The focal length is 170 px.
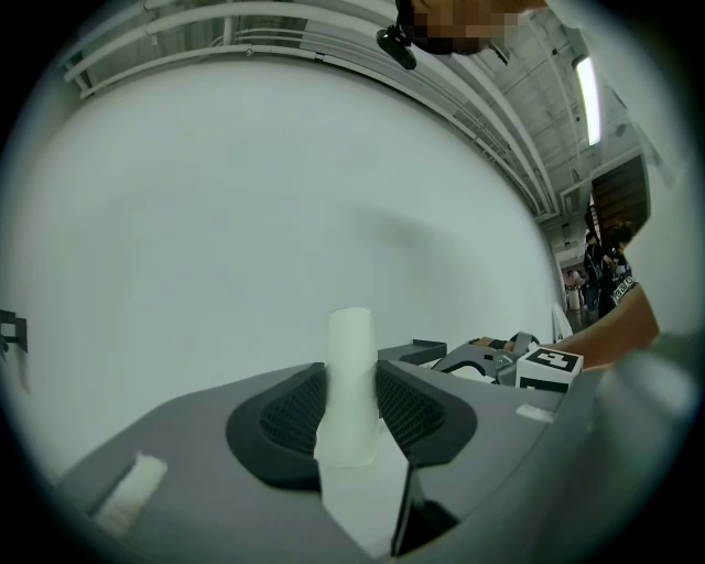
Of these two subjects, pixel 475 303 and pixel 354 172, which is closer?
pixel 354 172

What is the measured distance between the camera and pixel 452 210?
52.4 cm

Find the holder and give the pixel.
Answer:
(413, 351)

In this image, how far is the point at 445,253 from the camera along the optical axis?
44.4cm

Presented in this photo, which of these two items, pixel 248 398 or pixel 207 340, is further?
pixel 207 340

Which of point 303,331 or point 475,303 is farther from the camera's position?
point 475,303

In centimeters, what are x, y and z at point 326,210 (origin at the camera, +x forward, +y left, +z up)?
(32.4, 5.3, 14.1)

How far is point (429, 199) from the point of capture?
47.9cm

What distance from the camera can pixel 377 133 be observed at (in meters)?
0.479

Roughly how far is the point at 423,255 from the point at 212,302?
17.86 inches

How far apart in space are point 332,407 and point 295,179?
38.8 cm

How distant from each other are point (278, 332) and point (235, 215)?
22.0 centimetres

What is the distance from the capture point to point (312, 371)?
0.098 m

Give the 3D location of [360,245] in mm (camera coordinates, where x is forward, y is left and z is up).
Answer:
(335, -17, 71)

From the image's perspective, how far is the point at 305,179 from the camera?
12.70 inches

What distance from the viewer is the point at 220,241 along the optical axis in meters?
0.234

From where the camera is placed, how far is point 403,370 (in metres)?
0.092

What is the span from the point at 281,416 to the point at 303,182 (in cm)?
38.2
